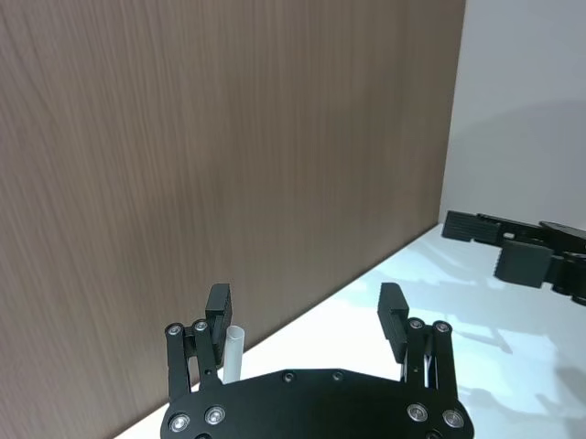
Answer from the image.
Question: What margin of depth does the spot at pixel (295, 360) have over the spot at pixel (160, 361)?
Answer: 0.064 meters farther.

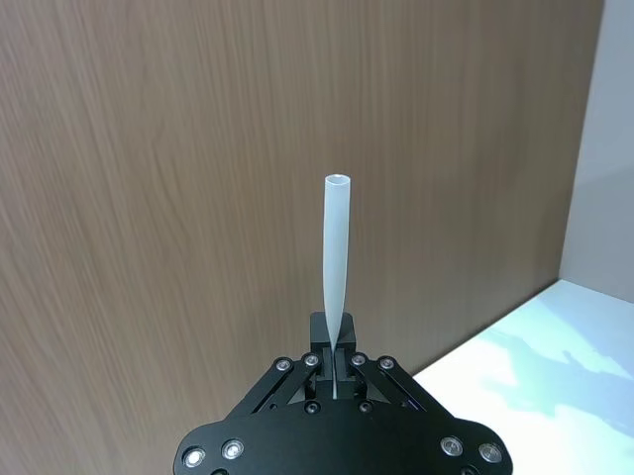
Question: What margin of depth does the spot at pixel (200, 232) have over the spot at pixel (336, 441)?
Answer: 0.214 meters farther.

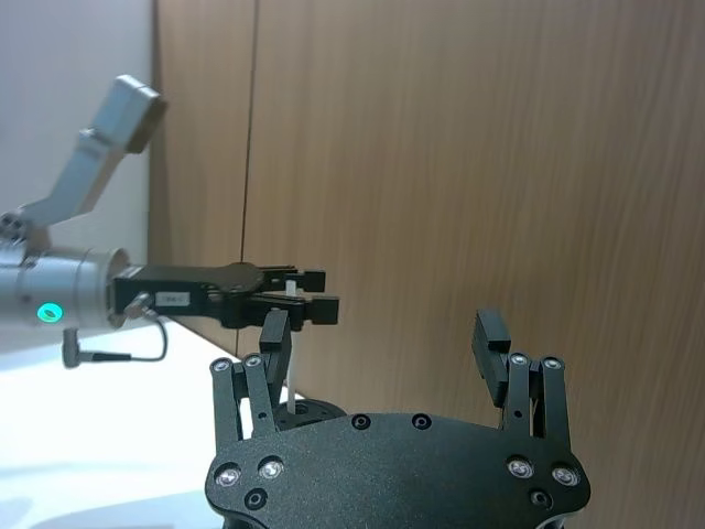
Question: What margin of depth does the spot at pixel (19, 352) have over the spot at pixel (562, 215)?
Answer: 0.365 meters farther.

